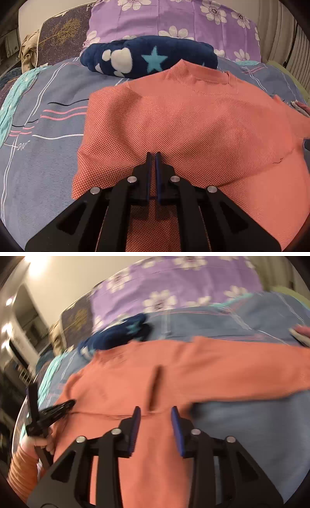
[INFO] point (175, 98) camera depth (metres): 0.16
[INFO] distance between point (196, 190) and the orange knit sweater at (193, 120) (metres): 0.09
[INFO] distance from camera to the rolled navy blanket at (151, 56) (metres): 0.21
